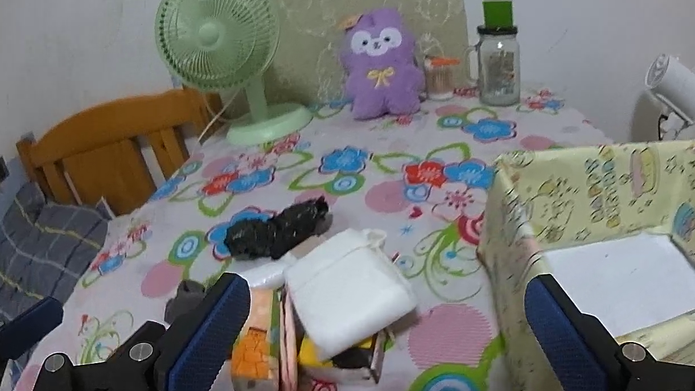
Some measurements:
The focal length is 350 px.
Is the width of the purple plush larger than 0.24m? (yes/no)
no
To place the purple plush at the green fan, would a person move it down or up in the picture?
up
For the purple plush, the stationary target, which direction must the green fan be moved horizontally in the image?
right
